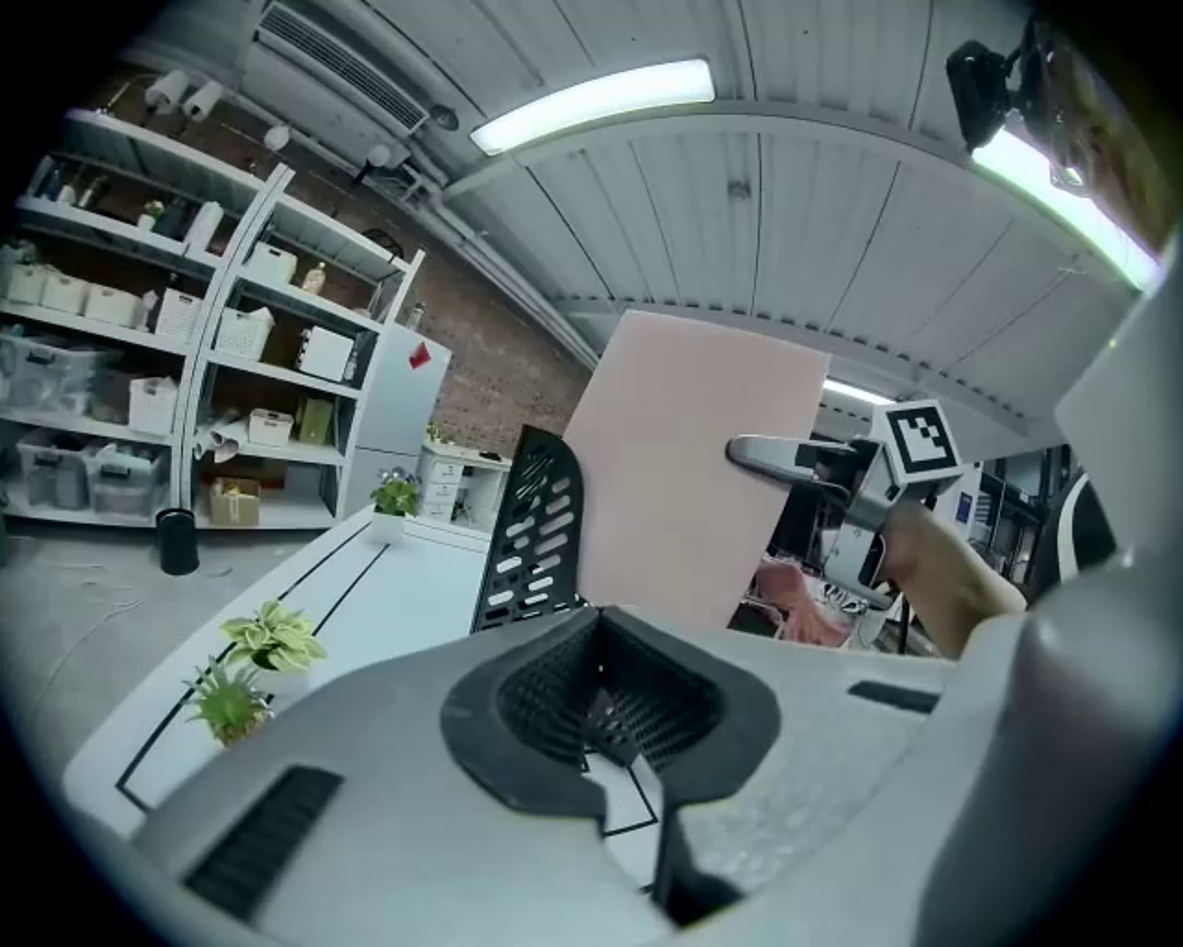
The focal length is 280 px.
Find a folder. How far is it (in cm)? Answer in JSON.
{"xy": [694, 474], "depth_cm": 26.3}
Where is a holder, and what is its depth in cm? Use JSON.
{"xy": [525, 528], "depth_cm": 30.9}
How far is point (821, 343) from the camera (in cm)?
209.6
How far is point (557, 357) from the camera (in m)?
4.05
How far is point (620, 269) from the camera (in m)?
2.44
